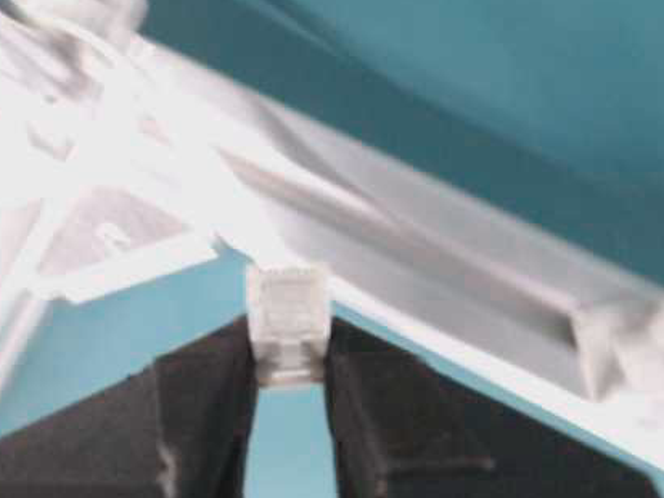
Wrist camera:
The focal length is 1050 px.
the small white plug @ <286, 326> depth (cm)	15
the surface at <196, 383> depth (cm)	11
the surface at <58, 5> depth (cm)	21
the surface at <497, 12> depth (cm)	25
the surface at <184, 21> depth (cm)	25
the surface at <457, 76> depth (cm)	24
